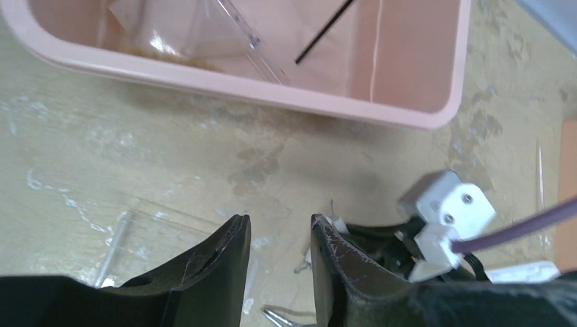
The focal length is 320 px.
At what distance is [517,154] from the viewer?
0.465 m

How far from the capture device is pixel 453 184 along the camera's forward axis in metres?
0.195

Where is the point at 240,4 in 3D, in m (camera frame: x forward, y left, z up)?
(0.330, 0.050, 0.165)

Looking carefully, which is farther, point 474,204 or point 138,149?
point 138,149

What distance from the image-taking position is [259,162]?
1.124 ft

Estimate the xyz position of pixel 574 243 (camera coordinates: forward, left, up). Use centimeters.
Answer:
(47.4, -44.5, -12.4)

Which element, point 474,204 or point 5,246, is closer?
point 474,204

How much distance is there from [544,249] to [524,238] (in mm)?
50

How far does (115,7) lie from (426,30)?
258 millimetres

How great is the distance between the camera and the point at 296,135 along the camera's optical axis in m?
0.355

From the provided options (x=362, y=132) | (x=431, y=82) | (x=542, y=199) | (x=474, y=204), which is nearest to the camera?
(x=474, y=204)

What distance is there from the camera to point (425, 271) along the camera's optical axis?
213 millimetres

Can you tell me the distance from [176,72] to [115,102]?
0.155m

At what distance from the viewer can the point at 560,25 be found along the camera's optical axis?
485 millimetres

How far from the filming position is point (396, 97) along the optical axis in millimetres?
298

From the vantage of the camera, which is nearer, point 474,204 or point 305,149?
point 474,204

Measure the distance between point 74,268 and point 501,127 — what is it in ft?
1.822

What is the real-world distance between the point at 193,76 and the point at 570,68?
2.007 ft

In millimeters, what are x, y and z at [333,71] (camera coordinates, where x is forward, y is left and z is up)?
(363, -51, 105)

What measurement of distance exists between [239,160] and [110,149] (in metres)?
0.121

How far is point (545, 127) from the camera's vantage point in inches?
19.06

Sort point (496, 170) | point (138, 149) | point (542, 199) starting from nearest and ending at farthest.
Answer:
point (138, 149)
point (496, 170)
point (542, 199)

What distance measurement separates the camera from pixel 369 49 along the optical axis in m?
0.347
